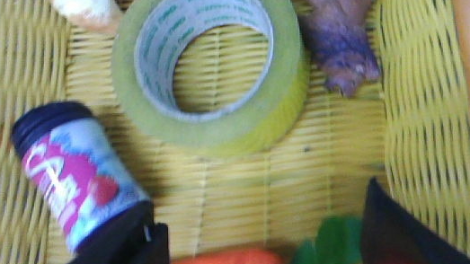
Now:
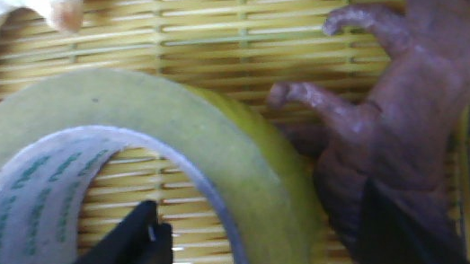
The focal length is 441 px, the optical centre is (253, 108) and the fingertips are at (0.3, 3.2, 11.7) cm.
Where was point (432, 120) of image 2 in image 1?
out of view
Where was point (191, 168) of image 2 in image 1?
out of view
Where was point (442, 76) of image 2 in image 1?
out of view
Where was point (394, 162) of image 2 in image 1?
[338, 11]
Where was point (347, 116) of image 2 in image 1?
out of view
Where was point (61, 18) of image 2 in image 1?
out of view
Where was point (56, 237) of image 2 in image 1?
[164, 73]
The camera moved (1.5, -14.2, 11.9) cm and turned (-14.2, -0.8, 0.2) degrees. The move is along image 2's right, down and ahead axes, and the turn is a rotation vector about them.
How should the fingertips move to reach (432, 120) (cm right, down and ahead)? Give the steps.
Same point in image 1: out of view, so can't triangulate
Estimated depth ~ 13.4 cm
Right of the camera = (x - centre x) * depth / focal length = (432 - 253) * 13.4 / 441 = 5.4 cm
Down from the camera = (y - centre y) * depth / focal length = (120 - 108) * 13.4 / 441 = 0.4 cm
Offset = (right, down, depth) - fingertips = (5.4, 0.4, 13.4) - (0.3, 3.2, 11.7) = (5.1, -2.8, 1.7) cm
Is that point where the fingertips would close? no
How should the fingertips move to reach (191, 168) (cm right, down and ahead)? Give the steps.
Same point in image 1: out of view, so can't triangulate
Estimated depth ~ 11.0 cm
Right of the camera = (x - centre x) * depth / focal length = (191 - 253) * 11.0 / 441 = -1.5 cm
Down from the camera = (y - centre y) * depth / focal length = (168 - 108) * 11.0 / 441 = 1.5 cm
Offset = (right, down, depth) - fingertips = (-1.5, 1.5, 11.0) - (0.3, 3.2, 11.7) = (-1.8, -1.7, -0.7) cm
Is that point where the fingertips would close? no
